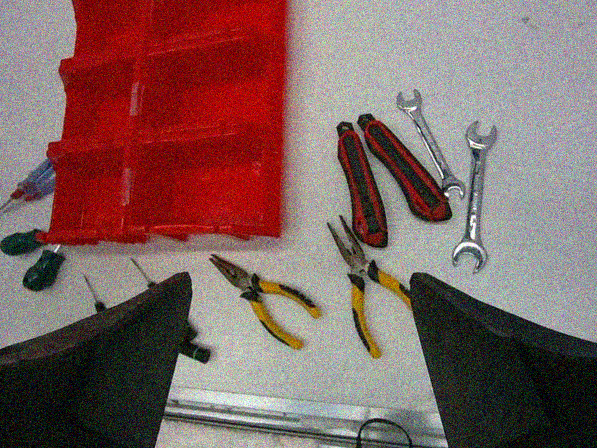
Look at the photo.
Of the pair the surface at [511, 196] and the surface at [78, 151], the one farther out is the surface at [78, 151].
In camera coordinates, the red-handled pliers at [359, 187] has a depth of 42 cm.
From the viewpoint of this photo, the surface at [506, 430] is 8 cm away.
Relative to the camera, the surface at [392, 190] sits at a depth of 43 cm.
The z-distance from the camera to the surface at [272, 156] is 43 cm.
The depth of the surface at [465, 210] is 40 cm.
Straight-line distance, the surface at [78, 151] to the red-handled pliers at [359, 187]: 35 cm.
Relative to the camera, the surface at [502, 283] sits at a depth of 38 cm.
